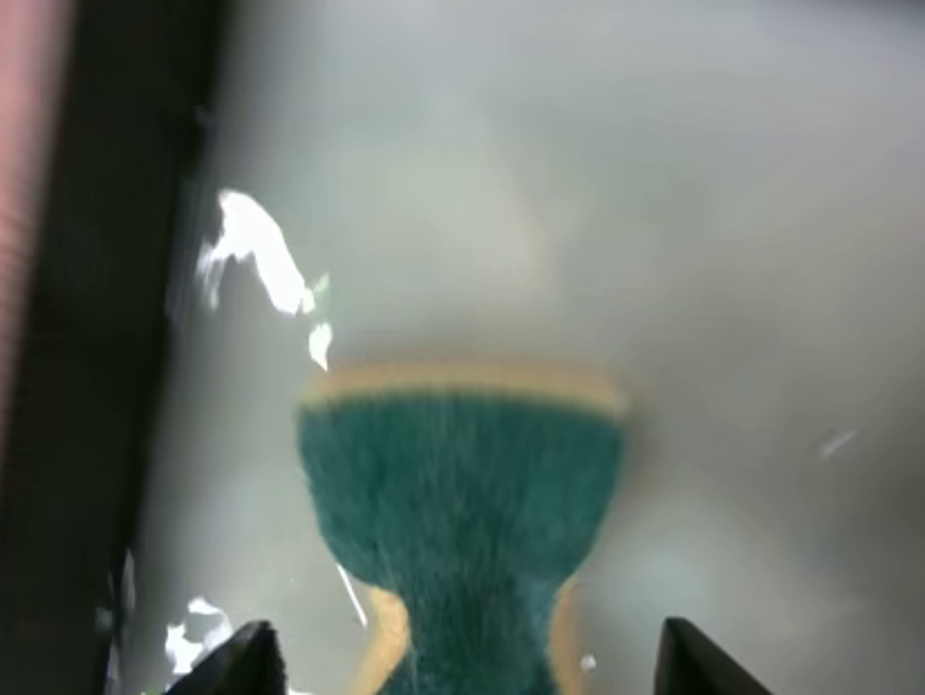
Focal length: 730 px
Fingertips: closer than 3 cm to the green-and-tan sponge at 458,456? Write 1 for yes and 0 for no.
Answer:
0
